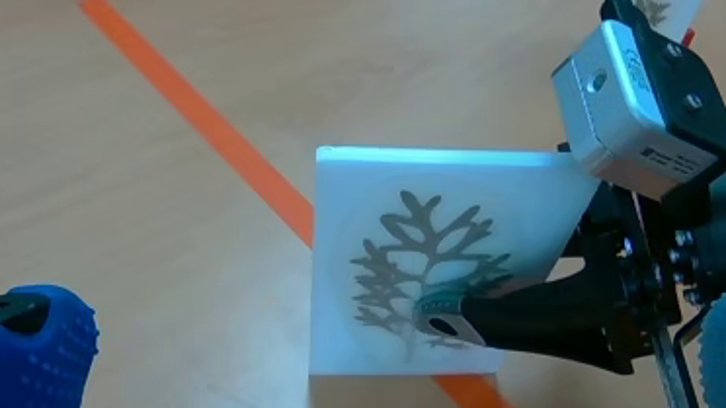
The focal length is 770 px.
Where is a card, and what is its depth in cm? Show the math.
Location: (412, 221)
Edge pixels: (314, 259), (552, 266)
Apparent span = √((552 - 314)² + (266 - 259)²) = 238 px
Physical span ≈ 8.9 cm
Depth = focal length · physical span / apparent span = 770 · 8.9 / 238 = 28.8 cm
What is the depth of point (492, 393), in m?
0.362
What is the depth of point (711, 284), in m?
0.245
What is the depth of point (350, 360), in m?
0.349
